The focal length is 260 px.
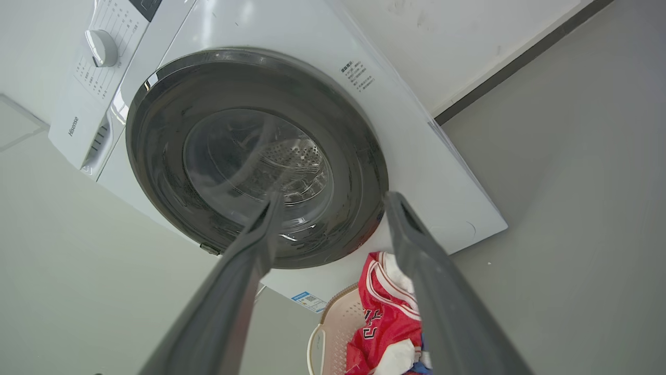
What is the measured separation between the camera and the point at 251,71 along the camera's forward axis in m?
0.346

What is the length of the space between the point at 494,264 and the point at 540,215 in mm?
147

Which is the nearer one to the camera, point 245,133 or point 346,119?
point 346,119

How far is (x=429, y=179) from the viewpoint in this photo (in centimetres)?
49.1

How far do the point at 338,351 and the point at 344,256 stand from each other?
23.5 cm

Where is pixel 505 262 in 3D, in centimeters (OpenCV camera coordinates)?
(37.6, 17.0, 54.8)

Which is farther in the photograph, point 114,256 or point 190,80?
point 114,256

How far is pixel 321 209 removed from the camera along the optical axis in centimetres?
56.1

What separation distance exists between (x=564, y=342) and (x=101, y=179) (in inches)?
36.29

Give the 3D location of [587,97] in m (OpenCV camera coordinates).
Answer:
(0.662, -0.224, 0.638)

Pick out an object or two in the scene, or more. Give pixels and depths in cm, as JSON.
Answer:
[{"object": "door", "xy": [359, 157], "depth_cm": 41.8}]

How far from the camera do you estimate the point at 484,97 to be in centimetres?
95.3

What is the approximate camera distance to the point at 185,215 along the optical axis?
1.838 ft

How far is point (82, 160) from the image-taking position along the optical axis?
50.9 centimetres

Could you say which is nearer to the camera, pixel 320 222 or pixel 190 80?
pixel 190 80

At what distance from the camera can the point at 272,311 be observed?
3.636 ft

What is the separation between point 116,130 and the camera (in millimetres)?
468

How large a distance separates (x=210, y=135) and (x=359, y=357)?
0.553 meters
